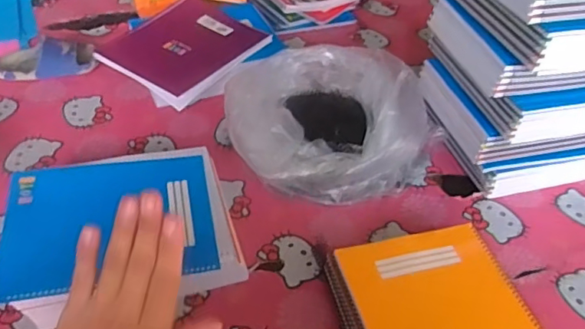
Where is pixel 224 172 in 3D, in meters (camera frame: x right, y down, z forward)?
(-0.108, 0.012, 0.859)

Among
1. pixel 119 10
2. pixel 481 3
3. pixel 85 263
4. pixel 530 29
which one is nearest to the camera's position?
pixel 85 263

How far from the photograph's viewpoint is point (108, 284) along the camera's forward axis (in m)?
0.377

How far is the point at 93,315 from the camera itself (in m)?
0.376

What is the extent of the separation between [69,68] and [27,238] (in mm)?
417

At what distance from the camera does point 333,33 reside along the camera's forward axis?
1.178 meters

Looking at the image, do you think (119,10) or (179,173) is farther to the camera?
(119,10)

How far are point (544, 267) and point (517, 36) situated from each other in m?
0.331

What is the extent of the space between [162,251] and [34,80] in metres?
0.730

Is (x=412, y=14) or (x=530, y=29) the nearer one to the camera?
(x=530, y=29)

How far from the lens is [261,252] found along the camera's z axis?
29.46 inches

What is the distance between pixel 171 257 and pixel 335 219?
0.445 m

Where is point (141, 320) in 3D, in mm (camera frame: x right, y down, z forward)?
(-104, 107, 376)

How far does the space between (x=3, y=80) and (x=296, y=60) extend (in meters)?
0.524

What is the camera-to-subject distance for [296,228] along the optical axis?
0.783 meters

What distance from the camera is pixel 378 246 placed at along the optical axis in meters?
0.699

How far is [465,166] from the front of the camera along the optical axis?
878 mm

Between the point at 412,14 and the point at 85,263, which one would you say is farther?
the point at 412,14

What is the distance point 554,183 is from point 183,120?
62.8cm

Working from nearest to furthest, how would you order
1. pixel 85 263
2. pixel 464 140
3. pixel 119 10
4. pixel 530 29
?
pixel 85 263 < pixel 530 29 < pixel 464 140 < pixel 119 10

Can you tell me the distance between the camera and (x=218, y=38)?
40.21 inches

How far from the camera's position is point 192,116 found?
0.933 meters

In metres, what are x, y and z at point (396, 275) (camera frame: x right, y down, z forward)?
(0.130, 0.138, 0.670)
